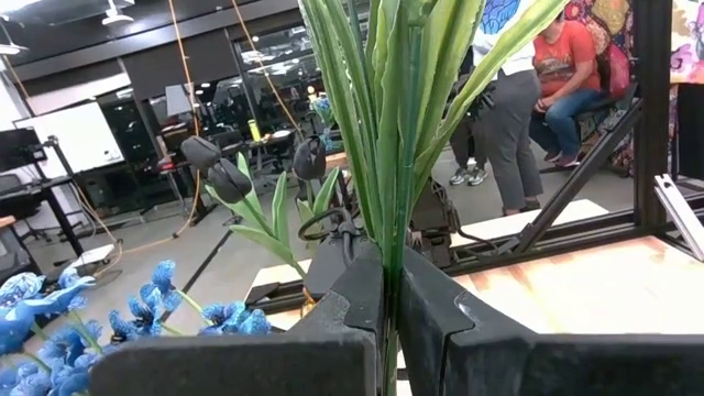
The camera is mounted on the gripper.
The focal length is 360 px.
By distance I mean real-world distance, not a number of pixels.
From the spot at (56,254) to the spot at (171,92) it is 2.2 m.
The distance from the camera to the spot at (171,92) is 4.3 m.
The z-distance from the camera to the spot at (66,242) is 4.2 m.
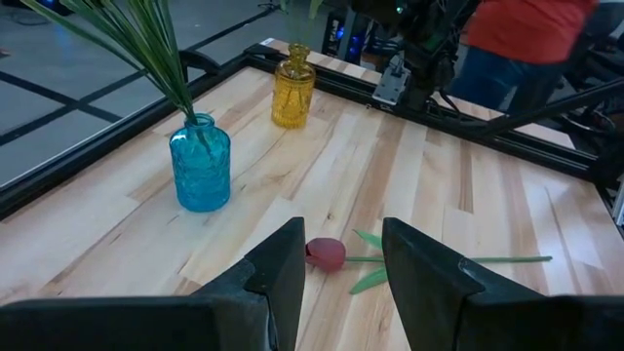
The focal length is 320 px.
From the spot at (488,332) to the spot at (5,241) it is 0.4 m.
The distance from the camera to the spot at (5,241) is 0.3 m.
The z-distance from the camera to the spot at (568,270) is 0.4 m.
